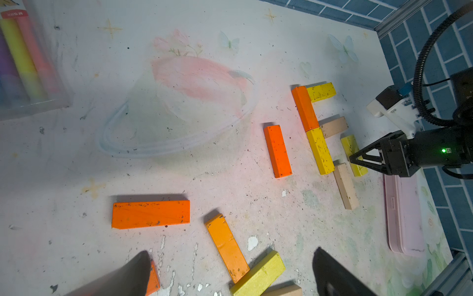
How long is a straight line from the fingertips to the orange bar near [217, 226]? 14.8cm
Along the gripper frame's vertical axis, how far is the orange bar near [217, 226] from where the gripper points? down 10.1cm
